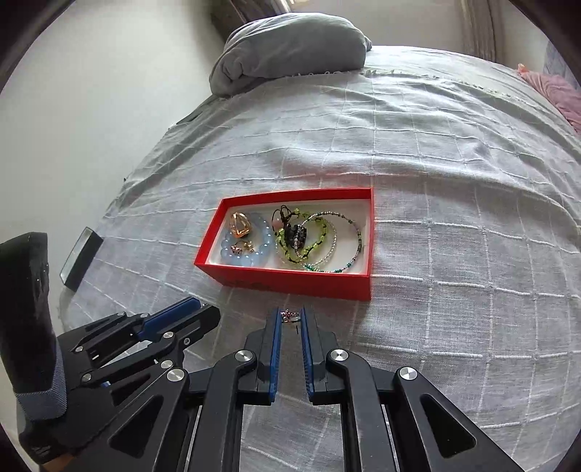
What's the 3D distance the surface at column 463, row 218 to the surface at column 229, row 166?
roughly 40 centimetres

depth of the surface at column 229, row 166
roughly 40 centimetres

How far into the scene is the surface at column 352, row 357, counting from the camera?
roughly 8 centimetres

Tell me the distance from the viewpoint to the surface at column 463, row 218.
roughly 20 centimetres

Say the depth of the surface at column 412, row 315.
roughly 18 centimetres

Range to the surface at column 410, row 330?
roughly 18 centimetres

The surface at column 183, row 176 is how far from the camera?
roughly 46 centimetres

What's the camera's distance to the surface at column 310, row 243?
roughly 21 centimetres

